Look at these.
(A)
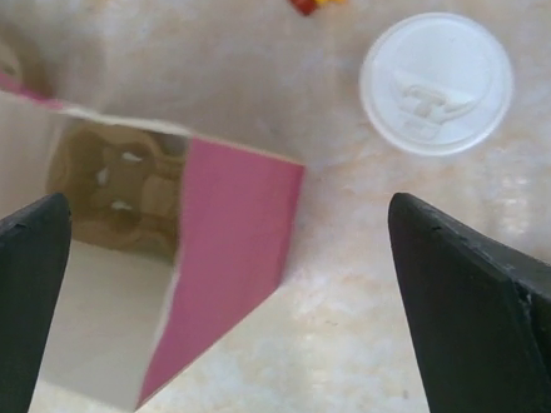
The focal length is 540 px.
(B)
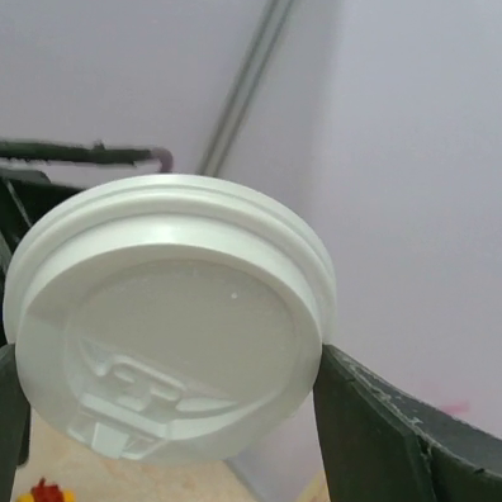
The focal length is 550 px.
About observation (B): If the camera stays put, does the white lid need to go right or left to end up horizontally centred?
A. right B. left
A
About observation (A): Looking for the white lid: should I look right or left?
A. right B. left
A
